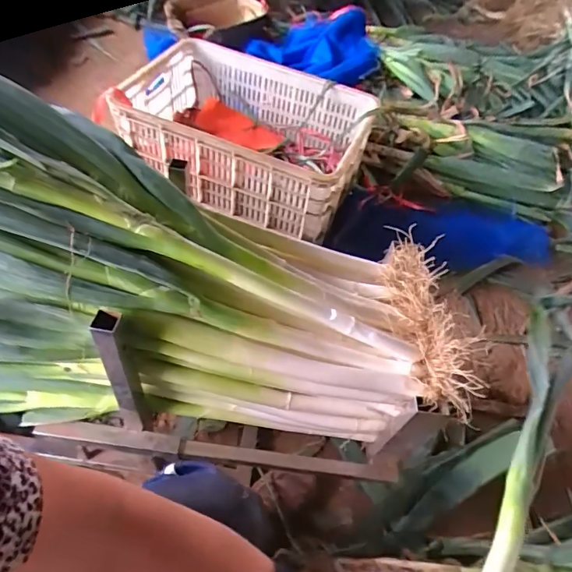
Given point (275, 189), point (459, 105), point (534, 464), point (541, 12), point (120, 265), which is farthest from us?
point (541, 12)

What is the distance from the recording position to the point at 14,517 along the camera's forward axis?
229mm

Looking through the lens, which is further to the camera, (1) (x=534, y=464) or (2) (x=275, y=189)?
(2) (x=275, y=189)

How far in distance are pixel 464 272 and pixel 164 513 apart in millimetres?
965

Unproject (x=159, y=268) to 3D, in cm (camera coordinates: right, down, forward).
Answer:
(-13.8, -1.9, 48.7)

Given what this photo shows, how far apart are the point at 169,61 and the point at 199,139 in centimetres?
35.9

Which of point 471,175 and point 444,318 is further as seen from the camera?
point 471,175

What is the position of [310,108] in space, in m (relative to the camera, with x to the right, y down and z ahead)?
(0.063, -0.458, 1.153)

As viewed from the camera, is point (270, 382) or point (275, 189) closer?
point (270, 382)

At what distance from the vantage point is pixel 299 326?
0.57m

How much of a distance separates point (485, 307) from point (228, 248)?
74.1 cm

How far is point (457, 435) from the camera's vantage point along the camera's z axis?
32.70 inches

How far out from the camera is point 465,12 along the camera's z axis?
6.178 feet

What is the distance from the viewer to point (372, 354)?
570 millimetres

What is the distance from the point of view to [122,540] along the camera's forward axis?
0.28 meters

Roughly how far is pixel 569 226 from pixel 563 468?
0.68 metres

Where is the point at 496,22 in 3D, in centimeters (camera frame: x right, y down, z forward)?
(87.6, -110.0, 186.1)

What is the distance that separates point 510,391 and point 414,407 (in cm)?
49.5

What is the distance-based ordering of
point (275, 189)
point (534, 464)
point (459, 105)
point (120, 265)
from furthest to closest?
point (459, 105), point (275, 189), point (534, 464), point (120, 265)

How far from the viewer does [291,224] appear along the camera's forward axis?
0.98 m

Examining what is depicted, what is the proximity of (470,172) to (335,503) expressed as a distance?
91.6 centimetres

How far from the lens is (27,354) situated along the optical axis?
18.92 inches

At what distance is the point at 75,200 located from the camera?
0.47 metres
